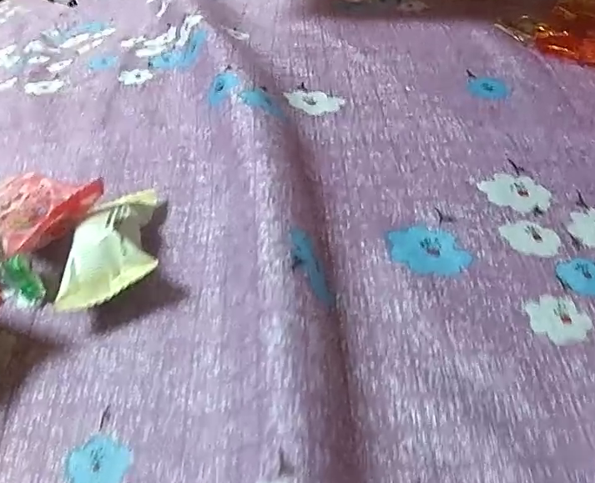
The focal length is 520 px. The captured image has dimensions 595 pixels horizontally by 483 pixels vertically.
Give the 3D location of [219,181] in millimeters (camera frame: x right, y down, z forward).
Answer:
(-30, -24, 196)

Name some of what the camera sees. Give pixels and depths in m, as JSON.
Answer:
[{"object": "counter", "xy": [375, 320], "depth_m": 0.144}]

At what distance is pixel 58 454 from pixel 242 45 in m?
0.229

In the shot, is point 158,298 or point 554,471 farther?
point 158,298

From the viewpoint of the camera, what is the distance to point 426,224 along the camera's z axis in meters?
0.172

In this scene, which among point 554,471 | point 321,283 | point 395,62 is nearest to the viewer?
point 554,471

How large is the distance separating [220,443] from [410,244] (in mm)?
87

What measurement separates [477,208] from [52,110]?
23.8cm

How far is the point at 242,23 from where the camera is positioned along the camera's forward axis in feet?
1.063

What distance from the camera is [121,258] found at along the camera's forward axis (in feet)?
0.502

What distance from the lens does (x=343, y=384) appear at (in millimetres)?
126

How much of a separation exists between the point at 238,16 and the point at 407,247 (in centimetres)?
25.1

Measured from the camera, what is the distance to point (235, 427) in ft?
0.404

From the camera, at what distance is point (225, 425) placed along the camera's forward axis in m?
0.124

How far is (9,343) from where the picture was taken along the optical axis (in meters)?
0.155

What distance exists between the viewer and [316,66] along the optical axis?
264 millimetres

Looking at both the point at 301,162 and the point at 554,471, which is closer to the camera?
the point at 554,471

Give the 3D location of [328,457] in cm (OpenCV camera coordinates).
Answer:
(0.6, 4.5, 10.1)
